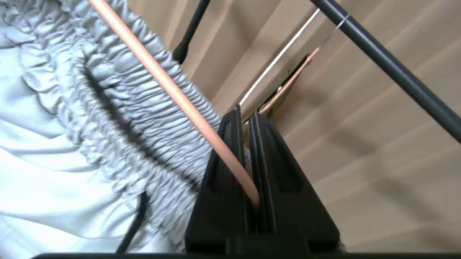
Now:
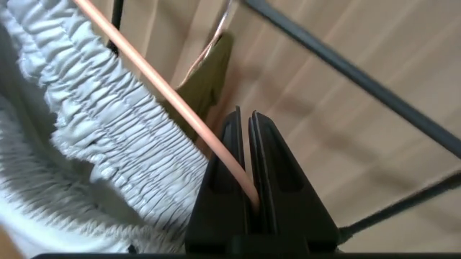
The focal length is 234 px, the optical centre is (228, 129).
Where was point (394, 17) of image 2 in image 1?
out of view
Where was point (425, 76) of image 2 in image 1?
out of view
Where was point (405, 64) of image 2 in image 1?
out of view
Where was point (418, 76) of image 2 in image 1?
out of view
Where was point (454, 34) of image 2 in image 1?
out of view
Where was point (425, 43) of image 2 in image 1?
out of view
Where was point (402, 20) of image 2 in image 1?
out of view
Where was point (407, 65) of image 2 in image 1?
out of view
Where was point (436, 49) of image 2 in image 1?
out of view
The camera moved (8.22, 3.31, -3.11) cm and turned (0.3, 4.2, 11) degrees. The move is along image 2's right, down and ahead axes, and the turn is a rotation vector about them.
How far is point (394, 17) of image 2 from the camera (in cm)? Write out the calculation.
In image 1: out of view, so can't triangulate
Depth: about 49.3 cm
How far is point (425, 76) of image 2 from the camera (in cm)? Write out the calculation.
In image 1: out of view, so can't triangulate
Depth: about 53.8 cm
